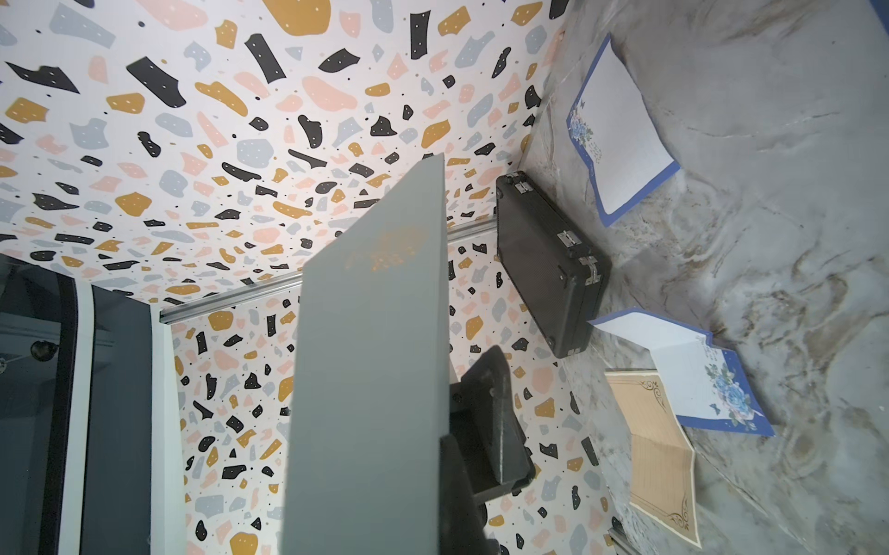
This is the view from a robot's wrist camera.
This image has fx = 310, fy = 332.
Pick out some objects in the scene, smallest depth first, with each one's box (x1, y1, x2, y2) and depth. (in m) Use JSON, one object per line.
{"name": "blue bordered floral paper", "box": [589, 308, 775, 436], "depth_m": 0.324}
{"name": "beige folded paper", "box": [605, 370, 701, 548], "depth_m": 0.416}
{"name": "blue bordered floral paper", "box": [566, 34, 680, 227], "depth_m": 0.433}
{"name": "black hard case", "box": [496, 171, 610, 358], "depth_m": 0.461}

